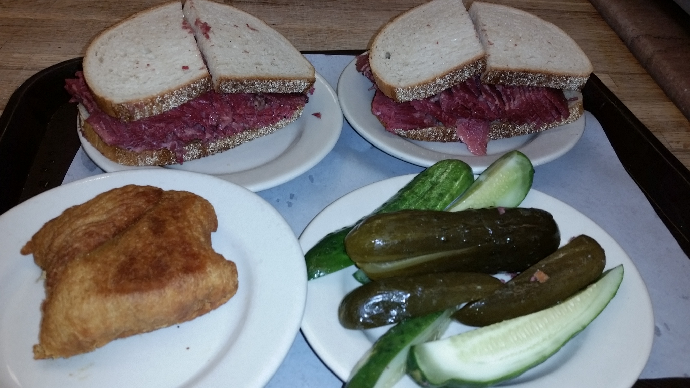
(1) Do you think the pickle near (452, 241) or the white round plate near (265, 150) is closer to the camera?
Solution: the pickle
(2) Which sits further from the lens, the sliced cucumber wedge near (509, 342) or the spot at (157, 42)?
Solution: the spot at (157, 42)
(3) Answer this for the image: the fried dough pastry closer to the camera than the rye bread slice near (167, 153)?
Solution: yes
(4) how far between the white round plate near (265, 150) and the fried dough pastry near (127, 268)
Solution: about 7 inches
(5) Tell me: the spot at (234, 307) or the stacked corned beef near (187, 119), which is nearer the camera?
Solution: the spot at (234, 307)
(6) How far away from the viewer does the spot at (145, 320) sit?
Solution: about 11 inches
